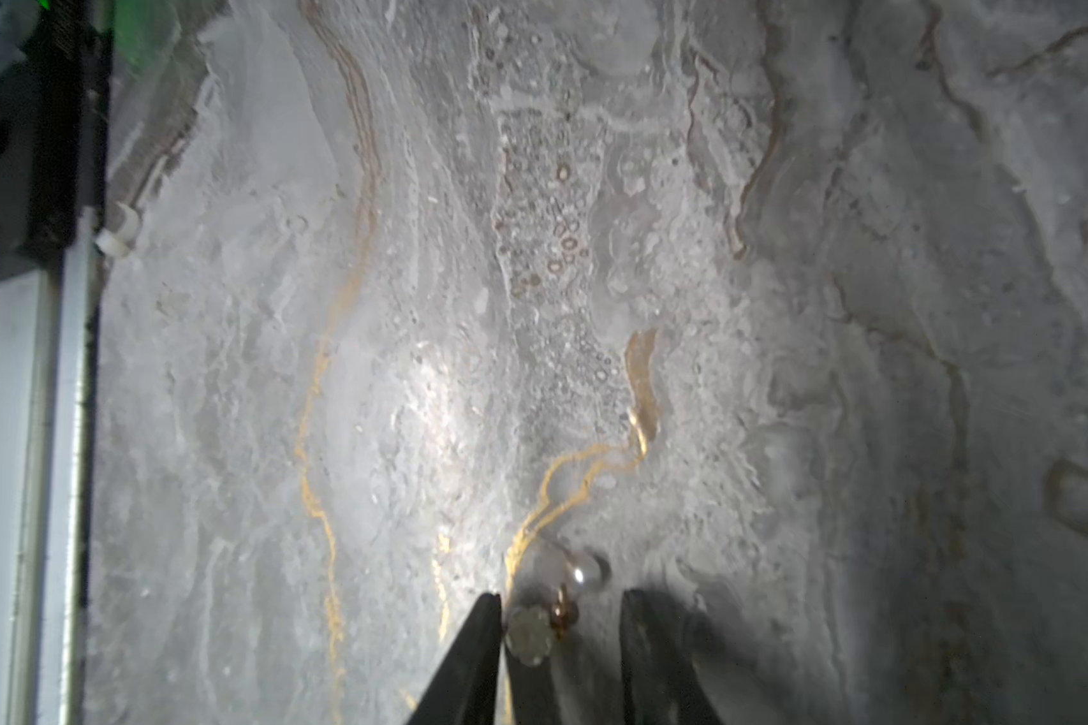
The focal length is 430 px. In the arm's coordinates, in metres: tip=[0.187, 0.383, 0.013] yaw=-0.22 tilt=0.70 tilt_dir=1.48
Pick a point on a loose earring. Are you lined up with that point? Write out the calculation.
Loose earring: at (533, 636)
Going straight down, the gripper lands at: (569, 611)
Gap right in the image ≈ -0.008 m
Gap up in the image ≈ -0.005 m
Image right, in the arm's axes = (cos(yaw), sin(yaw)) = (cos(-0.22), sin(-0.22)) = (0.976, -0.218)
Image up, in the arm's axes = (-sin(yaw), cos(yaw)) = (0.218, 0.976)
Move = gap right * image right + gap up * image up = -0.008 * (0.976, -0.218) + (-0.005) * (0.218, 0.976) = (-0.009, -0.003) m
New position = tip + move = (0.187, 0.383) + (-0.009, -0.003) = (0.178, 0.380) m
Distance to move = sqrt((-0.009)^2 + (-0.003)^2) = 0.009 m
Lined up (within 0.02 m)? 0.009 < 0.02, so yes
